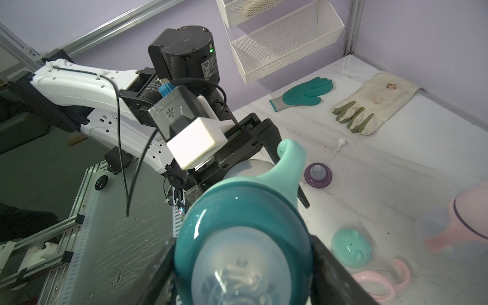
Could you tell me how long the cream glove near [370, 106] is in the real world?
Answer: approx. 9.3 inches
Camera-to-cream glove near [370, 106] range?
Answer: approx. 21.0 inches
